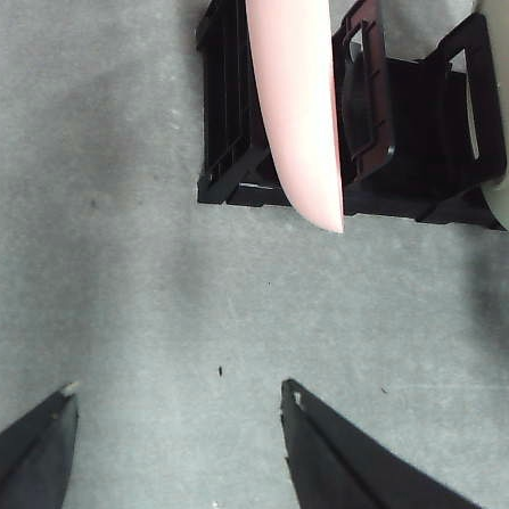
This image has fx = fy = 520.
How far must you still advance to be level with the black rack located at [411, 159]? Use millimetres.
About 253 mm

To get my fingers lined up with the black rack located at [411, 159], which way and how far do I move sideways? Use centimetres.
Right by 15.6 cm

